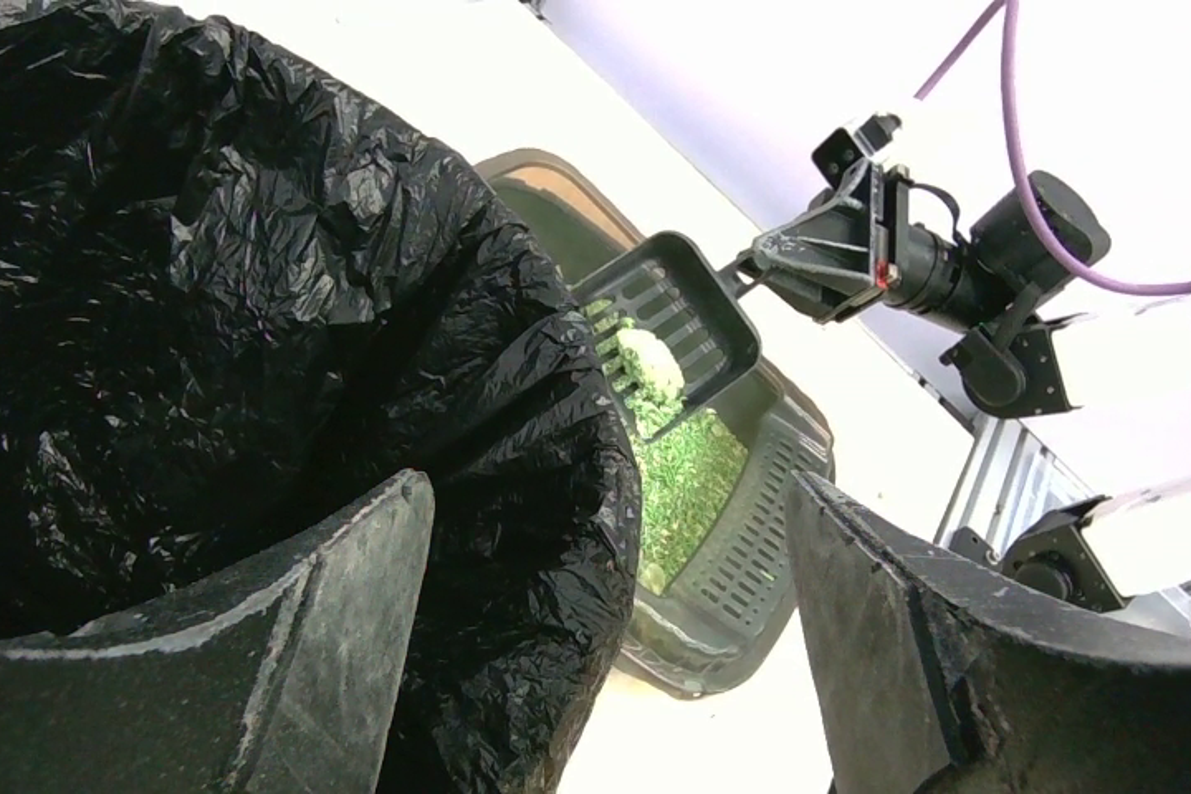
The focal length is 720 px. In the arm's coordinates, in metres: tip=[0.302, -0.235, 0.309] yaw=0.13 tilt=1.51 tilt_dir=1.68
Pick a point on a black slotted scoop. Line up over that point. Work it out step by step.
Black slotted scoop: at (659, 290)
Spot straight below the gripper: (561, 541)
Gap right in the image ~ 0.096 m
Gap up in the image ~ 0.233 m
Image right, in the arm's axes = (cos(yaw), sin(yaw)) = (cos(0.13), sin(0.13)) = (0.992, 0.130)
Image up, in the arm's axes = (-sin(yaw), cos(yaw)) = (-0.130, 0.992)
Move = gap right * image right + gap up * image up = 0.096 * (0.992, 0.130) + 0.233 * (-0.130, 0.992) = (0.065, 0.244) m
Target = tip + move = (0.302, -0.235) + (0.065, 0.244) = (0.367, 0.009) m
Length of the move = sqrt(0.065**2 + 0.244**2) = 0.253 m
Lined up already (within 0.02 m)? 0.253 >= 0.02, so no
